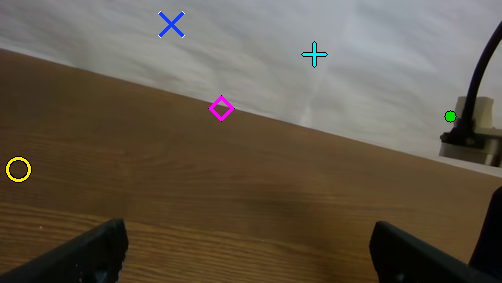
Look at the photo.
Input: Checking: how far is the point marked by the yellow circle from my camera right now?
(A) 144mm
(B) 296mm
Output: B
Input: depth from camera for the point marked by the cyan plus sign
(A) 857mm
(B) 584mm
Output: B
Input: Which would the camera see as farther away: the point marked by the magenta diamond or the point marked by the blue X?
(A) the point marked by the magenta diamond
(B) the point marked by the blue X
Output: A
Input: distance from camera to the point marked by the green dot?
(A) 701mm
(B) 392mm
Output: A
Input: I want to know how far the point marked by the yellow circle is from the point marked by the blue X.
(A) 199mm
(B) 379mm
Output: B
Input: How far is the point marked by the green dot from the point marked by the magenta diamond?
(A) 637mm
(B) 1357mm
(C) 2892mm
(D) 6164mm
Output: A
